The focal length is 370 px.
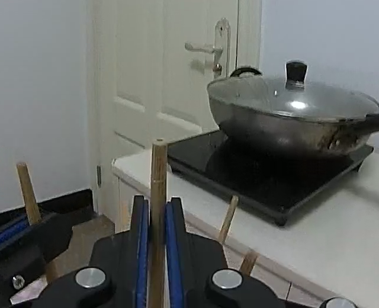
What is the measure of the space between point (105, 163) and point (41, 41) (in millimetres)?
656

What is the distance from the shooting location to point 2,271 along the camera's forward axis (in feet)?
0.369

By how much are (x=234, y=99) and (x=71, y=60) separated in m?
1.247

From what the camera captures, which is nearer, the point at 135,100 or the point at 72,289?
the point at 72,289

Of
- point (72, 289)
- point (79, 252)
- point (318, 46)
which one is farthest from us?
point (79, 252)

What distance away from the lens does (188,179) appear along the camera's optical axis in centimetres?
62.5

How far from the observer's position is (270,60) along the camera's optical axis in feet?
3.080

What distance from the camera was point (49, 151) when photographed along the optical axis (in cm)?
168.7

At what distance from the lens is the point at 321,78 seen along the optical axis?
0.838 m

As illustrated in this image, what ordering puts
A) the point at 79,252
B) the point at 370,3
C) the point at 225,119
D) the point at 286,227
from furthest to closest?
the point at 79,252
the point at 370,3
the point at 225,119
the point at 286,227

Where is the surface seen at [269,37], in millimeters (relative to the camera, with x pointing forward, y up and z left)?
(921, 302, -215)

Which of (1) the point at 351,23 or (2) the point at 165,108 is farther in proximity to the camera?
(2) the point at 165,108

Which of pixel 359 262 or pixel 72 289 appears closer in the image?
pixel 72 289

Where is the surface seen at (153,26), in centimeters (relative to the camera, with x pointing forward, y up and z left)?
(124.7, 45.3, 12.2)

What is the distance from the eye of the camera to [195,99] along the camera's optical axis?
118.4cm

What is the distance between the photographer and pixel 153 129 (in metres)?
1.388

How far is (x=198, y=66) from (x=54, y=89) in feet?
2.653

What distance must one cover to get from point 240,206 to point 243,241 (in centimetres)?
9.0

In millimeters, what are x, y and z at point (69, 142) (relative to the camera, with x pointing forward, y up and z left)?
(1745, 49, 590)

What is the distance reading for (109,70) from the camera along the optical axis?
5.037ft

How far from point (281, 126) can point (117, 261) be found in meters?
0.462

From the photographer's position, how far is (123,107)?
1507 millimetres

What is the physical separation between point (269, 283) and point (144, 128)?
1074 mm
